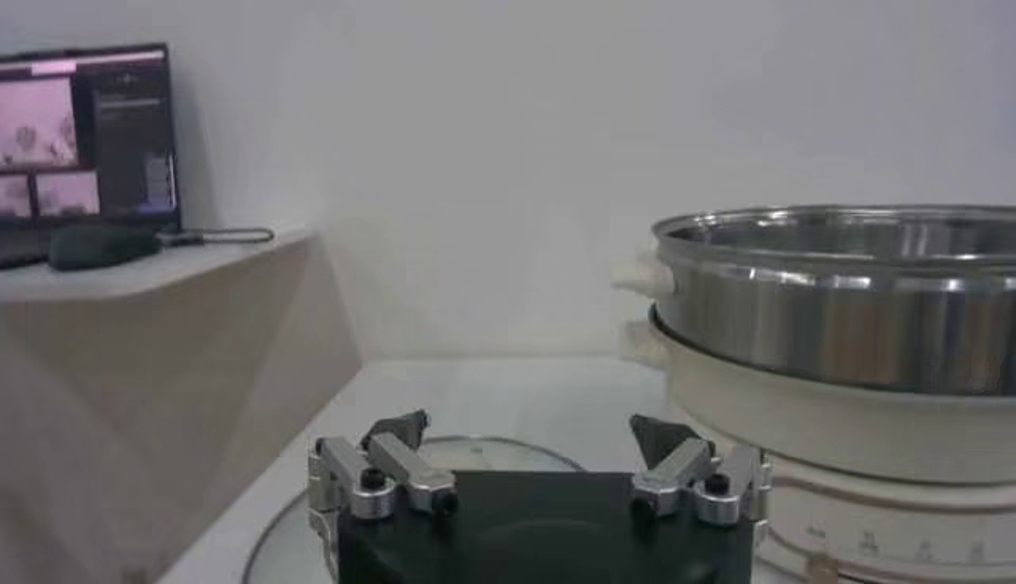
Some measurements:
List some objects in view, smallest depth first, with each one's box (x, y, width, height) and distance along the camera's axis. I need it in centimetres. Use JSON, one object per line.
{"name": "stainless steel steamer", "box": [654, 206, 362, 191], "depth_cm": 26.8}
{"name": "white electric cooking pot", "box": [614, 206, 402, 278], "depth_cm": 27.5}
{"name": "laptop", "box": [0, 44, 181, 224], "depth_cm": 70.4}

